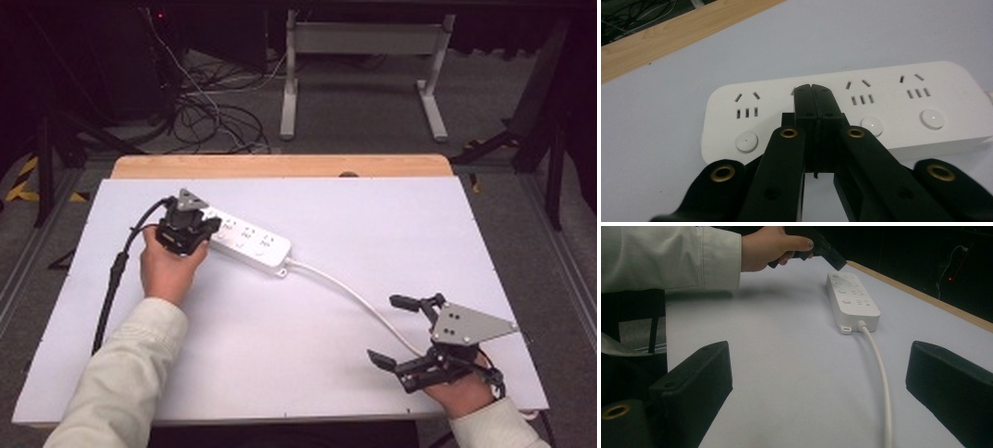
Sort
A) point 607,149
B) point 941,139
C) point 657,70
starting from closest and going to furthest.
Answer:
point 941,139 < point 607,149 < point 657,70

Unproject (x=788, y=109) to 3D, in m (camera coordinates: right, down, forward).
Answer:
(-0.006, -0.001, 0.146)

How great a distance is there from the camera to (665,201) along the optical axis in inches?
5.86

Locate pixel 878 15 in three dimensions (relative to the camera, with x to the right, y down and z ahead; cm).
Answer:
(10.1, -11.9, 24.8)

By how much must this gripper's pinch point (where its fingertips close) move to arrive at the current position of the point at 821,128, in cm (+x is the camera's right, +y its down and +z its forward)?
(0.0, 0.5, -3.1)

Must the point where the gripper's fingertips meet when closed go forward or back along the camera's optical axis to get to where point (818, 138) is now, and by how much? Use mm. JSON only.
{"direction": "back", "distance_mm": 30}

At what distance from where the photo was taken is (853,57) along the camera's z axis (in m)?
0.213

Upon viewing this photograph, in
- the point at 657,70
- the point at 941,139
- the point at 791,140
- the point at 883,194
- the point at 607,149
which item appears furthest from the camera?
the point at 657,70

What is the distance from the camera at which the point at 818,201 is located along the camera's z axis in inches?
5.71

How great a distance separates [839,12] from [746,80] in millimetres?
151

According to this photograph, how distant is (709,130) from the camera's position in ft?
0.459

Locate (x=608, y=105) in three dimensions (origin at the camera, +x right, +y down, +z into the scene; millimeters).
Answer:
(-186, -6, 197)

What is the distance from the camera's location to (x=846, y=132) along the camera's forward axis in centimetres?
7.6

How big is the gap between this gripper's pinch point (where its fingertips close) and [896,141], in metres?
0.062

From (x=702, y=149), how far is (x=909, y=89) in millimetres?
155

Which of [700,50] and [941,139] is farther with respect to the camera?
[700,50]

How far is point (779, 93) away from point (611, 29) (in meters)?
1.771

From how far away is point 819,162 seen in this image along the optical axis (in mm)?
88

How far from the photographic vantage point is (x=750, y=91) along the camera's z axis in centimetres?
15.6

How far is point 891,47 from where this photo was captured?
0.218 m

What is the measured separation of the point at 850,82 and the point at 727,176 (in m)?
0.122

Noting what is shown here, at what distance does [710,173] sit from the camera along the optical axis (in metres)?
0.061

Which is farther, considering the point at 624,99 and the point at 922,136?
the point at 624,99

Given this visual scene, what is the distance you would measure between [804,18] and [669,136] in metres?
0.199

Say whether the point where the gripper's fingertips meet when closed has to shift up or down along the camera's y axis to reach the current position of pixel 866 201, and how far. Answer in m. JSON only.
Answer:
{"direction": "down", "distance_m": 0.023}

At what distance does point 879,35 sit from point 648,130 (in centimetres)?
25.6

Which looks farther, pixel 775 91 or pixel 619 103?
pixel 619 103
